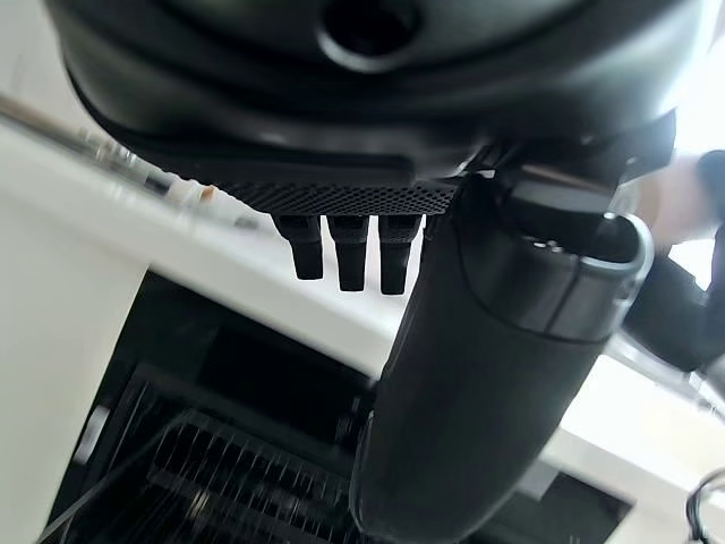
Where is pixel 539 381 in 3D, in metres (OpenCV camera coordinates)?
(0.032, 0.019, 0.068)

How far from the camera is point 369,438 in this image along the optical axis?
9.7 centimetres

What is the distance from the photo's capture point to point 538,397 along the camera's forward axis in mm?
69

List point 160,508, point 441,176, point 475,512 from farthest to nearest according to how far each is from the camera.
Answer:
1. point 160,508
2. point 475,512
3. point 441,176

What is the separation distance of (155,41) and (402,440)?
88 mm

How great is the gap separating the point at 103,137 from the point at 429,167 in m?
0.37

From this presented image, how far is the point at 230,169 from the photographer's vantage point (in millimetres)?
60

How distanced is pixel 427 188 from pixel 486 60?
4.3 centimetres

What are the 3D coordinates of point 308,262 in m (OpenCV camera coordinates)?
(-0.031, -0.009, 0.152)

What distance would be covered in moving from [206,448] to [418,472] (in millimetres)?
412

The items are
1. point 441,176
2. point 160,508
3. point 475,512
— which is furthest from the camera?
point 160,508

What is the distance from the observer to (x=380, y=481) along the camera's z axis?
9.5 cm

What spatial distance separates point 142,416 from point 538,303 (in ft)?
1.52

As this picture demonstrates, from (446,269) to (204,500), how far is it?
0.49 metres

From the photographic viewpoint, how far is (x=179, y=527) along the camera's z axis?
0.41m

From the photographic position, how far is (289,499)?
16.86 inches

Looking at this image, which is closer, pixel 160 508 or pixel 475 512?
pixel 475 512

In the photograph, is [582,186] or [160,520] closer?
[582,186]

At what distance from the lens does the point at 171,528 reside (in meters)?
0.41

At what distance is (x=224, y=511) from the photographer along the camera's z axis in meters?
0.42

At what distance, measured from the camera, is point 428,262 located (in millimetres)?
74

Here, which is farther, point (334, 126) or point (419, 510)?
point (419, 510)

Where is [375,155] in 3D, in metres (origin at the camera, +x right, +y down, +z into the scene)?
(-0.001, -0.020, 0.054)
